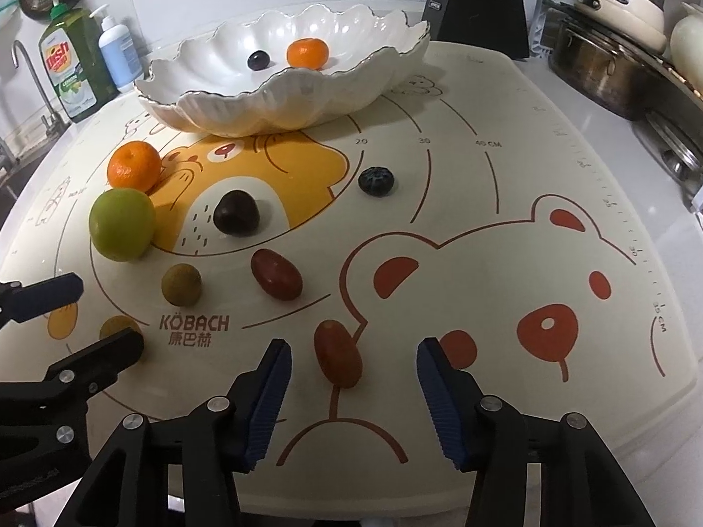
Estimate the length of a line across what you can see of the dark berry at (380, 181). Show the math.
Real size ≈ 2.2 cm
Endpoints: (358, 181), (394, 181)
Apparent size = 394 - 358 = 36 px
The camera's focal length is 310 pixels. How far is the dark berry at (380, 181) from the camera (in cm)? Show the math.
Distance from the camera = focal length × real size / apparent size = 310 × 2.2 / 36 = 18.9 cm
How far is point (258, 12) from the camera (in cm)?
36.1
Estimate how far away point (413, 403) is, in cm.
12.1
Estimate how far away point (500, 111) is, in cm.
25.2
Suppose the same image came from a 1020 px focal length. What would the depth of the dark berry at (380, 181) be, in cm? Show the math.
Distance from the camera = focal length × real size / apparent size = 1020 × 2.2 / 36 = 62.3 cm
